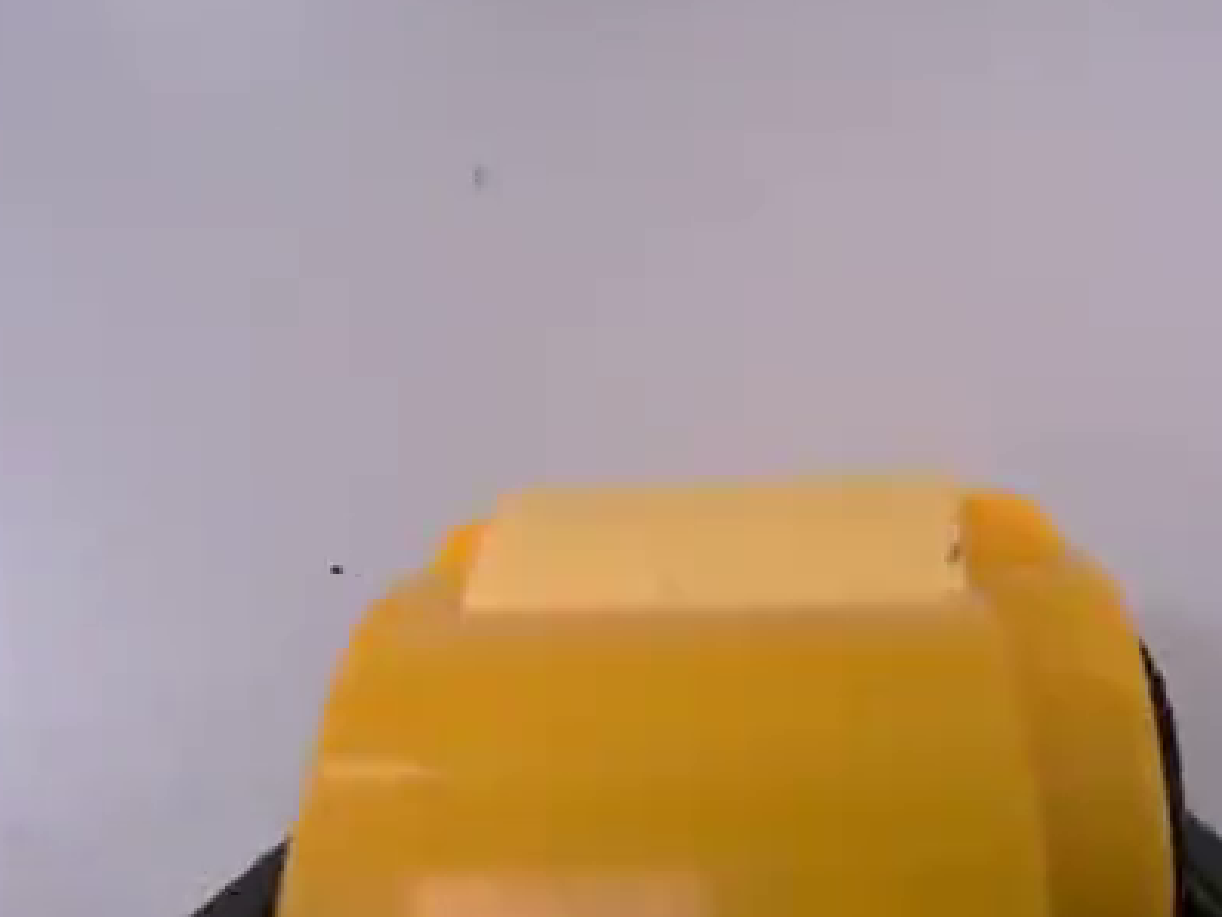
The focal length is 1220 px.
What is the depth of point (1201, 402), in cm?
12.1
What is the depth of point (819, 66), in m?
0.145
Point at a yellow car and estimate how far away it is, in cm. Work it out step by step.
Location: (683, 764)
Endpoints: (297, 822), (1171, 822)
Size in pixels = 1171 - 297 = 874 px
Real size ~ 5.0 cm
Depth = focal length * real size / size in pixels = 1220 * 5.0 / 874 = 7.0 cm
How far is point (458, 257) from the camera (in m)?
0.138
